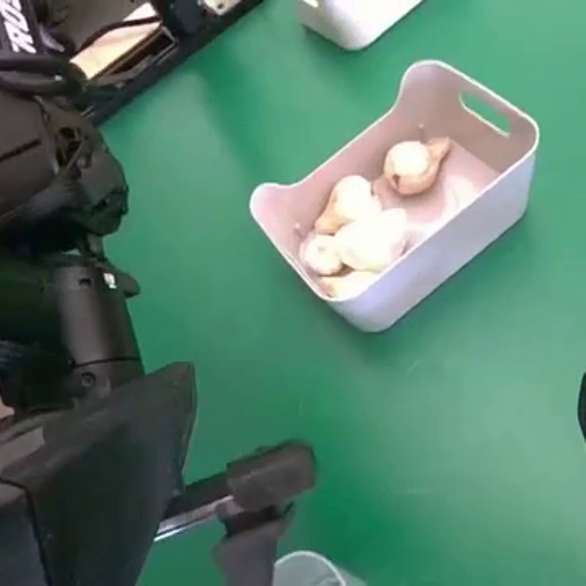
(1) Looking at the image, how far left or right of the fingertips is the garlic bulb located at (415, 157)?
A. 4.8 cm right
B. 4.8 cm left
Solution: A
(2) How far does the garlic basket located at (469, 209) sit from the gripper fingertips?
A. 27.2 cm
B. 49.3 cm
C. 15.0 cm
Solution: A
(3) How much further along its pointing direction must the tool tip go to reach the level of the garlic bulb located at (415, 157)?
A. 35.5 cm
B. 22.5 cm
Solution: A
